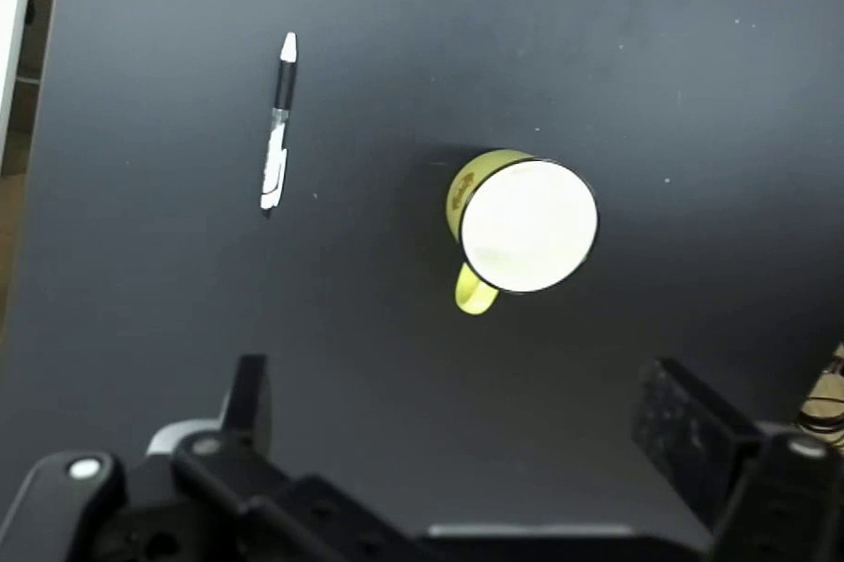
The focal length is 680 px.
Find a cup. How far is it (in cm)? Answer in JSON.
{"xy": [522, 211], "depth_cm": 46.0}
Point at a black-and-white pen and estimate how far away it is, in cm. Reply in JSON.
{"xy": [286, 78], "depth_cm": 50.2}
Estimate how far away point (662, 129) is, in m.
0.53
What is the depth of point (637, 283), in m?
0.57
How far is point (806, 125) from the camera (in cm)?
52.8
